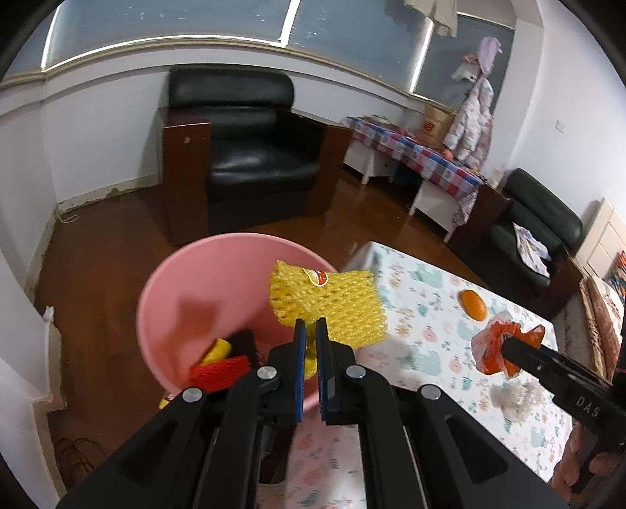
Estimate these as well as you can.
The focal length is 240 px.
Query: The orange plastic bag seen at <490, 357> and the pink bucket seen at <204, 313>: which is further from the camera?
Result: I think the pink bucket.
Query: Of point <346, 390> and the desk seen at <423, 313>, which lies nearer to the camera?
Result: Pretty sure it's point <346, 390>.
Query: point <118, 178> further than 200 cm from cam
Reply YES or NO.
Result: NO
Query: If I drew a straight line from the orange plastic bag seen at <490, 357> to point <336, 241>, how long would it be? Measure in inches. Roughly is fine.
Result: Around 45 in.
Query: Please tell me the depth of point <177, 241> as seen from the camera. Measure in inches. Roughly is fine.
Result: Depth: 38 in.
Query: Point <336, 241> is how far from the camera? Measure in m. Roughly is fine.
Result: 1.26 m, roughly.
